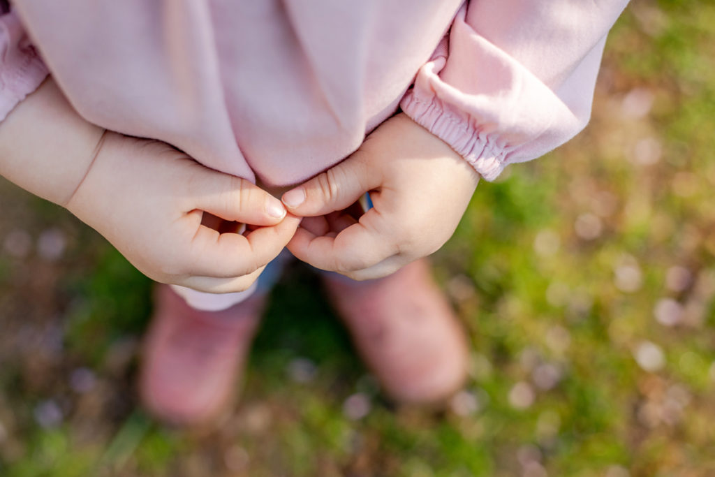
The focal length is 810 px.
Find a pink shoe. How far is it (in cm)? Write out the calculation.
Location: (404, 332)
Endpoints: (336, 275), (454, 392)
Span in the image = sqrt((454 - 336)^2 + (392 - 275)^2) = 166 px
True span ≈ 10.8 cm
Distance from the camera = focal length * true span / span in the image = 810 * 10.8 / 166 = 52.7 cm
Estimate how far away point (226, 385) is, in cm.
53.2
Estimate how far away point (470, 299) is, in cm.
56.3
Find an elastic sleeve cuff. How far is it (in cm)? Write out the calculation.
Location: (456, 135)
Endpoints: (405, 95), (503, 170)
Span in the image = sqrt((503 - 405)^2 + (170 - 95)^2) = 123 px
True span ≈ 5.1 cm
Distance from the camera = focal length * true span / span in the image = 810 * 5.1 / 123 = 33.6 cm
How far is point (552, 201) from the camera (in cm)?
58.4
